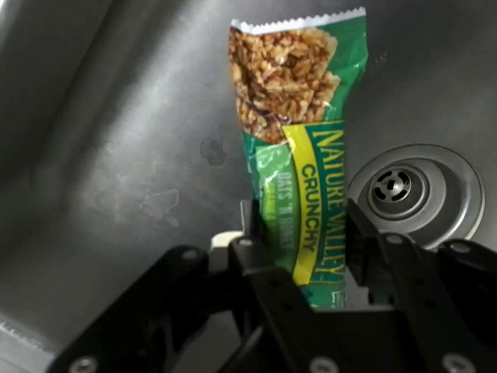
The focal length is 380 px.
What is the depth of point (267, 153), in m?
0.14
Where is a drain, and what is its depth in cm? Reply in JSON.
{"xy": [415, 190], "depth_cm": 34.4}
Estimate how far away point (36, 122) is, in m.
0.26
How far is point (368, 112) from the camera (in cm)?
29.3
